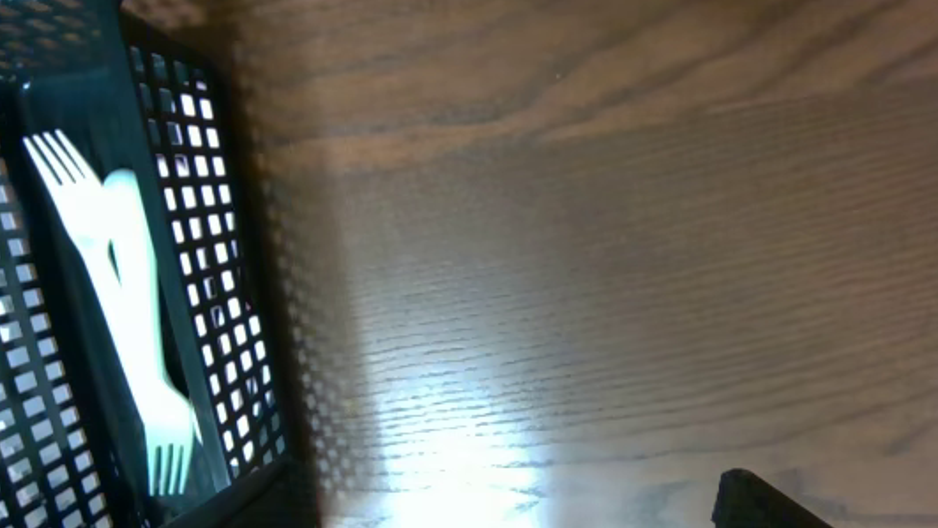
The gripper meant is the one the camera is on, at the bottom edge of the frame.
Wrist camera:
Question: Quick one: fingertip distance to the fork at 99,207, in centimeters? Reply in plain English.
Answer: The gap between the jaw tips and the fork at 99,207 is about 27.8 centimeters.

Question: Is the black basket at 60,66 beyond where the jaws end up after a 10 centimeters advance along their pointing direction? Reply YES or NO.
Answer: YES

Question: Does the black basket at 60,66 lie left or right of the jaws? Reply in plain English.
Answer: With the gripper as reference, the black basket at 60,66 sits to the left.

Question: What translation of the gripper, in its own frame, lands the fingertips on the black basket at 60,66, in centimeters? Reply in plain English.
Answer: Using the gripper's own axes, the move from the fingertips to the black basket at 60,66 is 20.4 centimeters to the left, 6.1 centimeters up and 20.5 centimeters forward.

